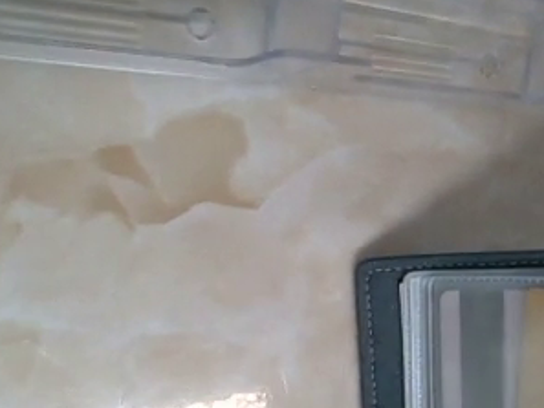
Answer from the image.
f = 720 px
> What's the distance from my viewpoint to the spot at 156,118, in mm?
Roughly 176mm
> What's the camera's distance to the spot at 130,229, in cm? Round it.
Roughly 18cm
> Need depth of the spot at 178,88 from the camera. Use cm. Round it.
Roughly 18cm
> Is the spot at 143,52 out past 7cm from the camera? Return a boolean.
True
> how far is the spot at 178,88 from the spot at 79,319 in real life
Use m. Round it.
Roughly 0.06m
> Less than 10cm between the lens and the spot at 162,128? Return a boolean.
False
